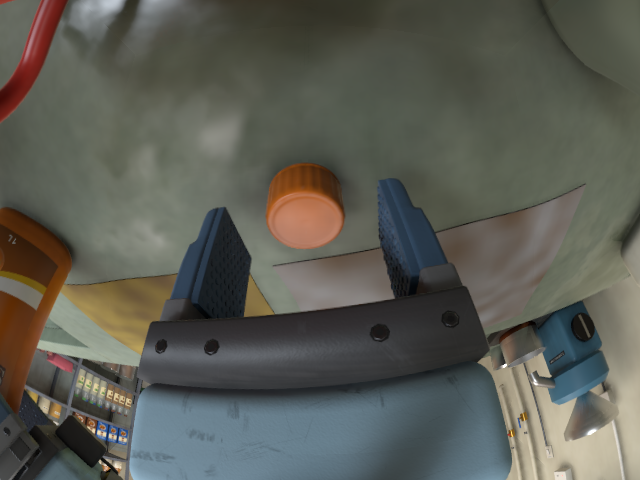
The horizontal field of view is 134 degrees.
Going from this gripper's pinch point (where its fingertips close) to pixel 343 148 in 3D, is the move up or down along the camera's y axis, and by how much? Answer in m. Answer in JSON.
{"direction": "up", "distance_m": 0.037}

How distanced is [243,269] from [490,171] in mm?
151

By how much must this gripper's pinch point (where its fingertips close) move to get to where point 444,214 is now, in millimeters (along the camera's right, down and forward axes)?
(86, -8, 31)

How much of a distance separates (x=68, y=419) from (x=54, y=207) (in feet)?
0.501

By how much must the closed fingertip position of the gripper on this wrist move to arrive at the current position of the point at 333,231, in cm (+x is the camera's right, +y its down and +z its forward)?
(1.3, 0.4, 0.5)

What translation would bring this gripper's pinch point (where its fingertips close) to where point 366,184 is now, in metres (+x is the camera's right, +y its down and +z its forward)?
(0.031, -0.022, 0.013)

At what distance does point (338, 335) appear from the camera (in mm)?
62

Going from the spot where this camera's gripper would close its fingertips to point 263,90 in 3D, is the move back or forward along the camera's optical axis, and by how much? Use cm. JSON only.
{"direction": "back", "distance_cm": 2.6}

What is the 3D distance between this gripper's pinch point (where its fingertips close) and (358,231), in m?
0.049

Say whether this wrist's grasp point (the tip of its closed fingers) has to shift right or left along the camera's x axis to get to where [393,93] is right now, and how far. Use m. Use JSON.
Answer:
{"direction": "right", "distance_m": 0.039}

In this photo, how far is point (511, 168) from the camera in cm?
13.6

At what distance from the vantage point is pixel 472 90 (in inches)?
4.10

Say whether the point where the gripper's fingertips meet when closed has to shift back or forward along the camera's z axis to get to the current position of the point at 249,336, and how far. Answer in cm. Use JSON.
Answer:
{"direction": "back", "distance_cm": 6.6}

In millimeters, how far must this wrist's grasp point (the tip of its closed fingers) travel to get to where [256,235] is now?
50

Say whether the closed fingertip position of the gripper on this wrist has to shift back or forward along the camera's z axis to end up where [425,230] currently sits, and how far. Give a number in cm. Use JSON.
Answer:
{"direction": "back", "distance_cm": 4.2}

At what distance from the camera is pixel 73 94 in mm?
86

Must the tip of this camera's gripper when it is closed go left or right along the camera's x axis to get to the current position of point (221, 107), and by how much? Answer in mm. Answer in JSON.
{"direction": "left", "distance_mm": 39}

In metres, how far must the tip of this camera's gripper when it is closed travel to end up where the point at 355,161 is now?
0.040

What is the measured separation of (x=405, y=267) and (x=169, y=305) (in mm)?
80

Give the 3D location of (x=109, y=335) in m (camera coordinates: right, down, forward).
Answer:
(-0.301, 0.137, 0.293)
